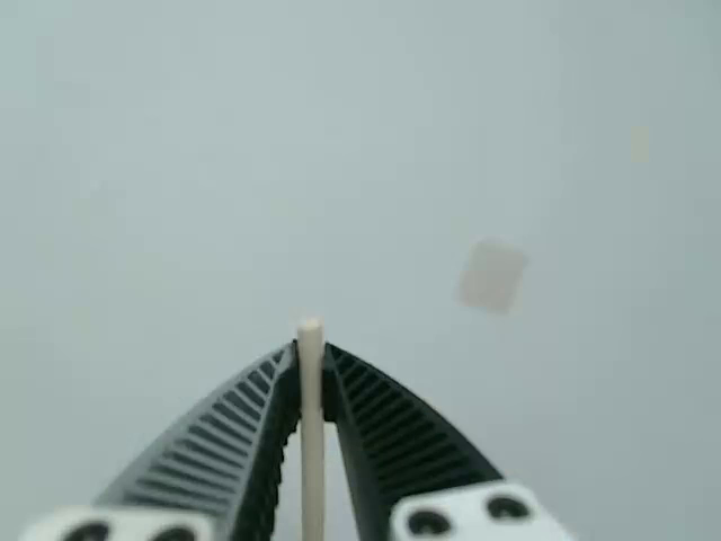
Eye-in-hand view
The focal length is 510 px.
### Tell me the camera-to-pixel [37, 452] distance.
43.8 centimetres.

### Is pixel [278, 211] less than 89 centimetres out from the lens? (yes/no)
Yes.

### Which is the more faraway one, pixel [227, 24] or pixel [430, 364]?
Pixel [430, 364].

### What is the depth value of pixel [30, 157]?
39.0 centimetres.

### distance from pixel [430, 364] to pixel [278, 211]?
19.7 centimetres.

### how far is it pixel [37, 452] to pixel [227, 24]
39.0 centimetres.

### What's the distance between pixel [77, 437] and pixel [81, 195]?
20.9 centimetres.

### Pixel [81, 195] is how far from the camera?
39.9 centimetres.

